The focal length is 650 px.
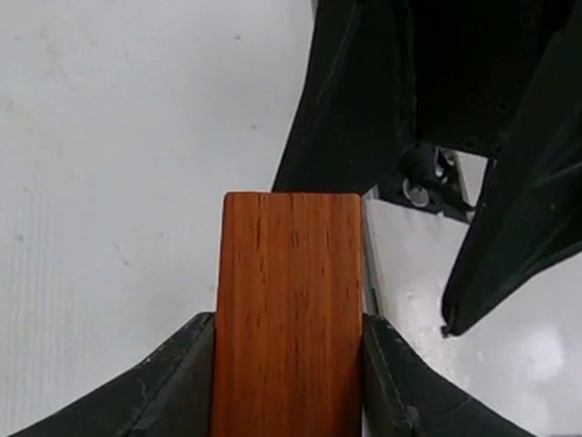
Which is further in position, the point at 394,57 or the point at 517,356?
the point at 517,356

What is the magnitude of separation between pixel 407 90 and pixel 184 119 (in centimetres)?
30.9

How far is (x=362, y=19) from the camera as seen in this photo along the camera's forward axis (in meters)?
0.172

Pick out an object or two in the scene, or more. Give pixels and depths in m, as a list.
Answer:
- rectangular orange-brown wood block (291, 264): 0.133 m

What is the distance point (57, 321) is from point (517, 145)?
301mm

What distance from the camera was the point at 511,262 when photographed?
0.485ft

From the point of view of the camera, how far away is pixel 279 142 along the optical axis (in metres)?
0.534

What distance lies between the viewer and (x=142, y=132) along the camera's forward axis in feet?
1.513

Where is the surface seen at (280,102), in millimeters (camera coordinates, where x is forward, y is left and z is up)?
(556, 8, 97)

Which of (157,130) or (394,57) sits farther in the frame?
(157,130)

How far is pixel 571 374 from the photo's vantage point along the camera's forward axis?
61.9 cm

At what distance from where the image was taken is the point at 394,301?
52.6cm

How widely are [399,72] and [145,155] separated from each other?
29.1 centimetres

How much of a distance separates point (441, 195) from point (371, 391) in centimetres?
52.5

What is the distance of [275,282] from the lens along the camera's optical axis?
131mm

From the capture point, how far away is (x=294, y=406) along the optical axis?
0.399 ft

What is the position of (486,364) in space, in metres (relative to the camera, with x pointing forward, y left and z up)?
(0.554, -0.170, -0.127)

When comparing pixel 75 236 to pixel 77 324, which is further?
pixel 75 236
